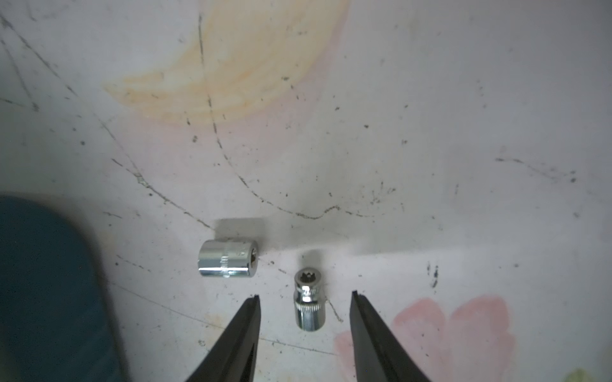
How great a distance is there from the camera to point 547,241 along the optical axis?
11.0 centimetres

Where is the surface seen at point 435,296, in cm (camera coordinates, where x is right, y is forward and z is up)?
(7.5, 12.1, -5.8)

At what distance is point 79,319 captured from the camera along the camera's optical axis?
4.45 inches

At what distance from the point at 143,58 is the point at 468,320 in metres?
0.21

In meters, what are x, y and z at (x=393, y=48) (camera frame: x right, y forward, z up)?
(0.040, 0.094, 0.057)

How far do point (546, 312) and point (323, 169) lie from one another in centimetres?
14.6

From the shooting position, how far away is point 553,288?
115mm

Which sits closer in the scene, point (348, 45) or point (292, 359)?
point (348, 45)

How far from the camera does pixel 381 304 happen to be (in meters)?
0.12

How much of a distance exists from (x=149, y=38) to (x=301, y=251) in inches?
4.82

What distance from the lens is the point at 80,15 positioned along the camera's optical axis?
0.323 ft

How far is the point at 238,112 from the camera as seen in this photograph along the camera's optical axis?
104mm

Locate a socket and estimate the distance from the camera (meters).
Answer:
(307,304), 0.109 meters

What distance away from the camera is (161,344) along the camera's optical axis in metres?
0.14

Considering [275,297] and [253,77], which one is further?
[275,297]

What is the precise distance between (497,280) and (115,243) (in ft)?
0.71

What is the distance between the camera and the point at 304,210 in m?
0.11
